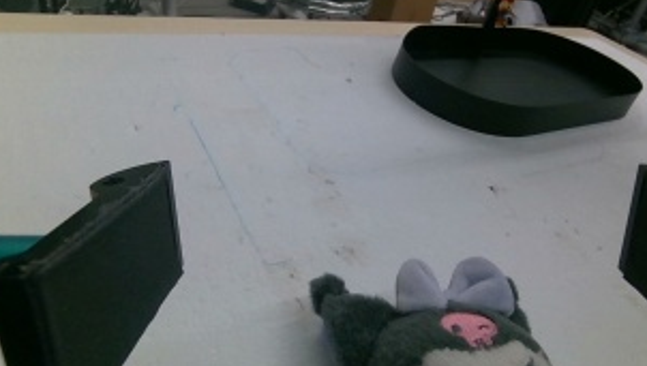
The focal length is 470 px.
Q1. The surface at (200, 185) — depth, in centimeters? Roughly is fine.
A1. 26 cm from the camera.

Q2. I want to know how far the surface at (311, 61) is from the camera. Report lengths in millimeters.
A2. Looks like 411 mm.

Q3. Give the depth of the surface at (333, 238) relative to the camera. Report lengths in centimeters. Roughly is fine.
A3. About 25 cm from the camera.

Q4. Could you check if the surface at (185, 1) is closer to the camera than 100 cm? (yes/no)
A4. No

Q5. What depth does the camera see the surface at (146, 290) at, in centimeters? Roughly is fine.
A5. 8 cm, roughly.

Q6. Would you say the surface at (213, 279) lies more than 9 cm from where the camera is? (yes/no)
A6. Yes

